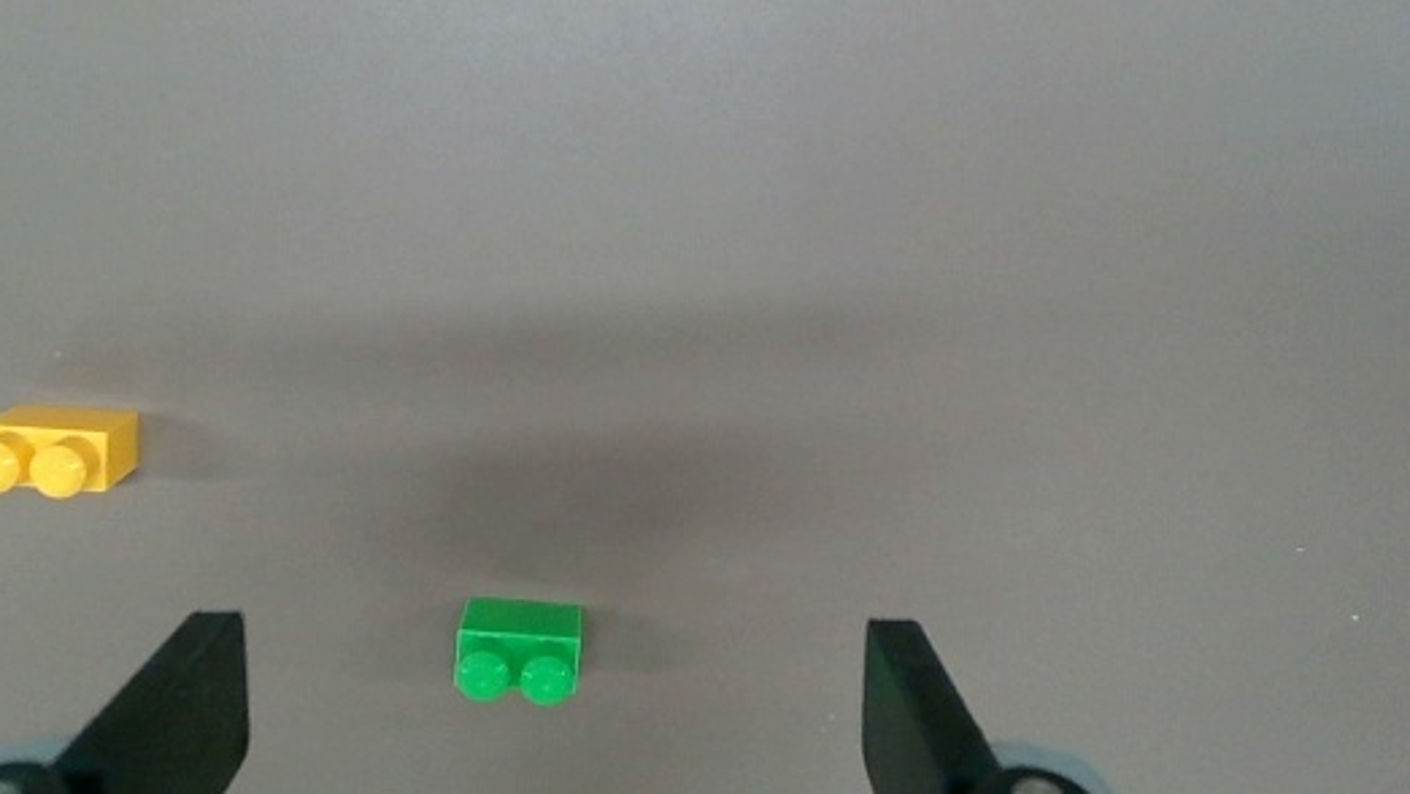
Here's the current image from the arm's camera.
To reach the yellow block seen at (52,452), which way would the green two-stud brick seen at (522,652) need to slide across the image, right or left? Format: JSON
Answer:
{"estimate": "left"}
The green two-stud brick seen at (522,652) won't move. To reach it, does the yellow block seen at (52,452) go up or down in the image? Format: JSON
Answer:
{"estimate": "down"}
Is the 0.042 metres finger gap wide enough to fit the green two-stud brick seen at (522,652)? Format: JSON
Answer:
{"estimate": false}
